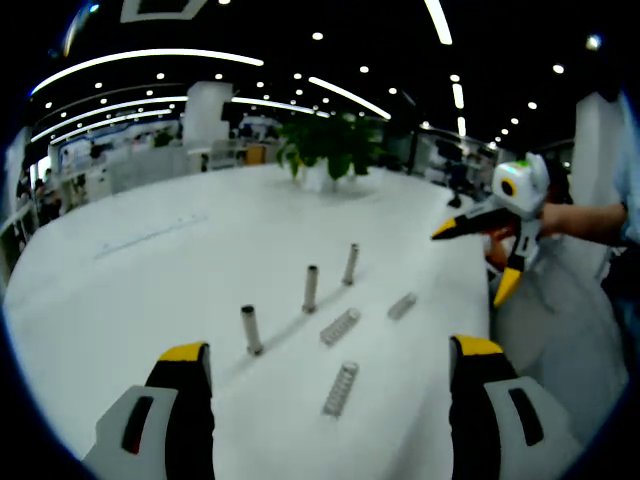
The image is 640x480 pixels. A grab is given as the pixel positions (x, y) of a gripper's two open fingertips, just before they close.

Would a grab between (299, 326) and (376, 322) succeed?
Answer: No

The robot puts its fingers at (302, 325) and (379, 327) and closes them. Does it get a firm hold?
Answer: No

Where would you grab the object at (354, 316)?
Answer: [[310, 345], [365, 308]]

